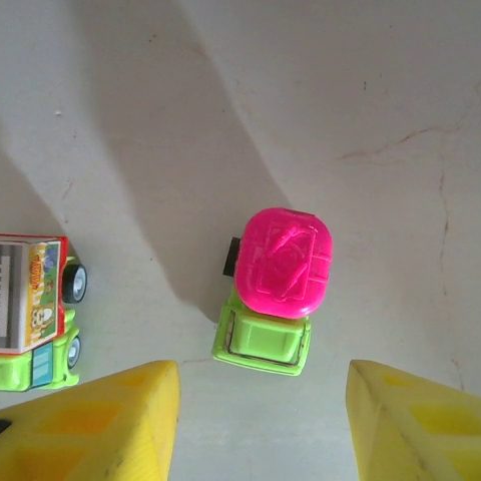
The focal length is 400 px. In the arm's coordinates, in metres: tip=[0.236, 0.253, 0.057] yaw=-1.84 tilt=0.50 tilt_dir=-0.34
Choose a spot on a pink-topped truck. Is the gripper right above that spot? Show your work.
Pink-topped truck: at (277, 276)
Where the gripper would land: (263, 366)
Error right in the picture ≈ 0.004 m
Error up in the picture ≈ 0.025 m
Picture right, in the arm's axes = (cos(yaw), sin(yaw)) = (cos(-1.84), sin(-1.84)) = (-0.266, -0.964)
Picture up, in the arm's axes = (-sin(yaw), cos(yaw)) = (0.964, -0.266)
Move = error right · picture right + error up · picture up = 0.004 · (-0.266, -0.964) + 0.025 · (0.964, -0.266) = (0.023, -0.011) m
Target = tip + move = (0.236, 0.253) + (0.023, -0.011) = (0.259, 0.242) m
Distance to move = √(0.023² + (-0.011)²) = 0.025 m
Lined up (within 0.02 m)? 0.025 ≥ 0.02, so no
